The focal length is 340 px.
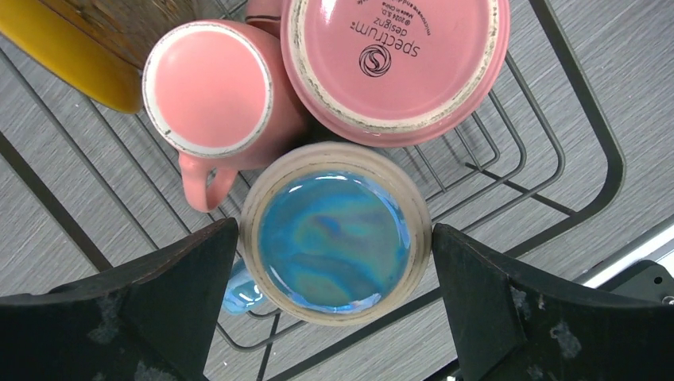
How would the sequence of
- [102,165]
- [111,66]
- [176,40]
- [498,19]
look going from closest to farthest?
[498,19] < [176,40] < [111,66] < [102,165]

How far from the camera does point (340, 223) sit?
0.14 m

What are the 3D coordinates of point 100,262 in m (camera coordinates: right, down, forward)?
(-0.132, 0.039, 0.189)

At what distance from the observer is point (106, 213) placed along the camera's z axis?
29.8cm

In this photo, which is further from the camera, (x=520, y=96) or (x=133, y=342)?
(x=520, y=96)

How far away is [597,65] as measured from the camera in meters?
0.25

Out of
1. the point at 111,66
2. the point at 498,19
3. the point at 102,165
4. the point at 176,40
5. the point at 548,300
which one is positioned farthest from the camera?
the point at 102,165

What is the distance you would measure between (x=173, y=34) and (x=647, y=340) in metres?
0.17

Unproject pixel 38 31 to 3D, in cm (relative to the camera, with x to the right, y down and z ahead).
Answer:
(-12.2, -6.5, 13.8)

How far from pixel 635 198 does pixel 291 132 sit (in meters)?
0.28

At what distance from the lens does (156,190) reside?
28.8cm

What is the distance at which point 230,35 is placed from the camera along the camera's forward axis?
0.463ft

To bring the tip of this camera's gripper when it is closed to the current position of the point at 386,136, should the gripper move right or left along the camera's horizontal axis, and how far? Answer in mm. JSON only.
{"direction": "right", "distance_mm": 21}

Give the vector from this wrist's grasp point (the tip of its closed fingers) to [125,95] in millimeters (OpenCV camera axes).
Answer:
(-114, -70, 38)

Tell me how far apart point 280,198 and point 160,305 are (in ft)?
0.21

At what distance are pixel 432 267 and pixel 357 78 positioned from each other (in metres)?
0.21

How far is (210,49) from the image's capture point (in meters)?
0.14

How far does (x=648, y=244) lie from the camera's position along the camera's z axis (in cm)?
27.5

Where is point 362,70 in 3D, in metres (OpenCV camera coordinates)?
(0.009, -0.046, 0.130)

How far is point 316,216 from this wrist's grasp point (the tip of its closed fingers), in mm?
12

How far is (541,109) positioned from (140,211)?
33.7 centimetres

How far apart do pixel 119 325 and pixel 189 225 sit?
23.8 cm

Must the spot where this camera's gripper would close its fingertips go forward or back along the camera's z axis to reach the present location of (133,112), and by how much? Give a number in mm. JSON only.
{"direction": "forward", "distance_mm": 51}

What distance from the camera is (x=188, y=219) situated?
0.967ft

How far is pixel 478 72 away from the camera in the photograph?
123 millimetres

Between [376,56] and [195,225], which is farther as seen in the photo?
[195,225]

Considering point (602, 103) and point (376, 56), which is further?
point (602, 103)
